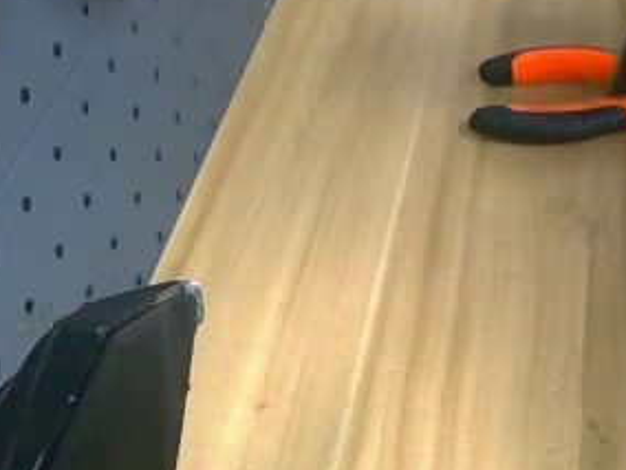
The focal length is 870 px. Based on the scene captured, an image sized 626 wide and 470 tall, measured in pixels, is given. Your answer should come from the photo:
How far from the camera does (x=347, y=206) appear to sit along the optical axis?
37.2cm

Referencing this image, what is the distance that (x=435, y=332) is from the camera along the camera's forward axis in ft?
1.05

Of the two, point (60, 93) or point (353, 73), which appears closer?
point (60, 93)

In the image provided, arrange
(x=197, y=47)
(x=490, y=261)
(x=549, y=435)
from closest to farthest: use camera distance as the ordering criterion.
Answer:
1. (x=549, y=435)
2. (x=490, y=261)
3. (x=197, y=47)

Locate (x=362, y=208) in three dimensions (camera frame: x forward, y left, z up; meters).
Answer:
(0.369, -0.021, 0.011)

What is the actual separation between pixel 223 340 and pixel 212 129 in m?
0.12

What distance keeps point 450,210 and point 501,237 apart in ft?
0.08

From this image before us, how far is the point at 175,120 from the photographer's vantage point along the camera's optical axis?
39.1 cm

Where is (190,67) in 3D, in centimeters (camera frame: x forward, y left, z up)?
(40.1, 5.4, 7.6)

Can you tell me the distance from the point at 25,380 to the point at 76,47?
258mm

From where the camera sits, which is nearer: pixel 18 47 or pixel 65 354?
pixel 65 354

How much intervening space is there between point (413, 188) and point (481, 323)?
0.08 m

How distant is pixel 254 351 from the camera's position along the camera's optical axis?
1.092ft

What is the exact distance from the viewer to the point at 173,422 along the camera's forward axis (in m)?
0.10

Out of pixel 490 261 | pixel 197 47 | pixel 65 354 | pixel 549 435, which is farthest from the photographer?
pixel 197 47

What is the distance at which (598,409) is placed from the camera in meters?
0.28

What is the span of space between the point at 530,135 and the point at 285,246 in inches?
4.49

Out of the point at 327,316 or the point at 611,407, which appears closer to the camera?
the point at 611,407

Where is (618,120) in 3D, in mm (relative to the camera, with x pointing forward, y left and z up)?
(356, -129, 48)

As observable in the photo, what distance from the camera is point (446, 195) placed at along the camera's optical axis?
0.36 meters

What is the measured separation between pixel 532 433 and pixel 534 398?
0.01 meters

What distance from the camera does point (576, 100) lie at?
38.6 cm

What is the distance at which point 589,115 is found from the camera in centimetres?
35.8
